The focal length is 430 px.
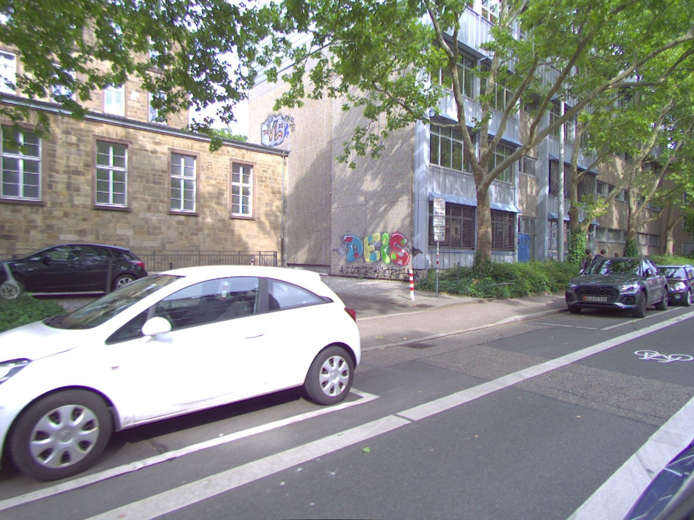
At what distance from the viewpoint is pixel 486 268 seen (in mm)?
16388

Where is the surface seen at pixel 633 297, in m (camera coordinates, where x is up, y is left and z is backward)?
(-0.94, -7.60, -11.71)

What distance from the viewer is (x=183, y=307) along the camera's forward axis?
4982 millimetres

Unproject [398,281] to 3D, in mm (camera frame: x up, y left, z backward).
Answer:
(-931, -2402, -20149)

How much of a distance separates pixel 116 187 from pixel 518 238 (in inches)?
878

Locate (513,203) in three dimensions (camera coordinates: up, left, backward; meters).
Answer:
(3.13, -9.49, -24.90)

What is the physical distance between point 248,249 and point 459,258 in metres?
12.2

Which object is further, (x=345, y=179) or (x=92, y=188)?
(x=345, y=179)

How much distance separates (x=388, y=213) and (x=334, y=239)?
427 centimetres

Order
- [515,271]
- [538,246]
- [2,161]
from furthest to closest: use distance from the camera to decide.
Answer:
[538,246] > [2,161] > [515,271]

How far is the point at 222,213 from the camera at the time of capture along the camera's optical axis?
24.5 m

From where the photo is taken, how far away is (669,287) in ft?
46.2

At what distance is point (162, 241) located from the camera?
22259 millimetres

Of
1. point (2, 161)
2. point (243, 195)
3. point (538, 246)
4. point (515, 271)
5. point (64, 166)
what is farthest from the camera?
point (538, 246)

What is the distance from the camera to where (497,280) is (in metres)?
16.2

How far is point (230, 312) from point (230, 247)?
2125cm

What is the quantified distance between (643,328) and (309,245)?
18405 mm

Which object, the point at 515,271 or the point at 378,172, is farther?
the point at 378,172

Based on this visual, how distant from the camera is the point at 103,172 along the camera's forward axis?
67.5ft

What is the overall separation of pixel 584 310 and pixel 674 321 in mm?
2618

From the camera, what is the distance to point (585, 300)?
12549mm

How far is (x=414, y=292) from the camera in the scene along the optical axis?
15208 mm
